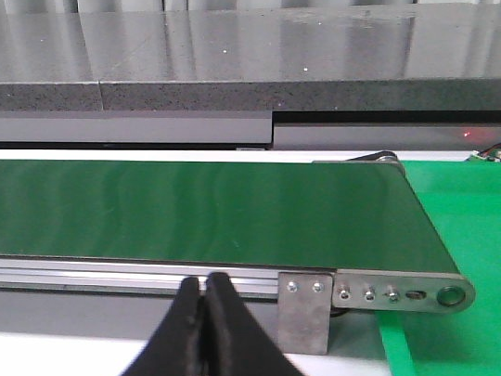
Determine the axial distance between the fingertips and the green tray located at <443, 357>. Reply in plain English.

Moving straight along its axis, the tool tip reaches the level of the green tray located at <443, 357> after 14.9 cm.

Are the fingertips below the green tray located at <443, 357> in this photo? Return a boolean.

False.

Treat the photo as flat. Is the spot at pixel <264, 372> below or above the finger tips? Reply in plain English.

In the photo, the spot at pixel <264, 372> is below the finger tips.

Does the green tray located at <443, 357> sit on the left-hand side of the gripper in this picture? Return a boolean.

false

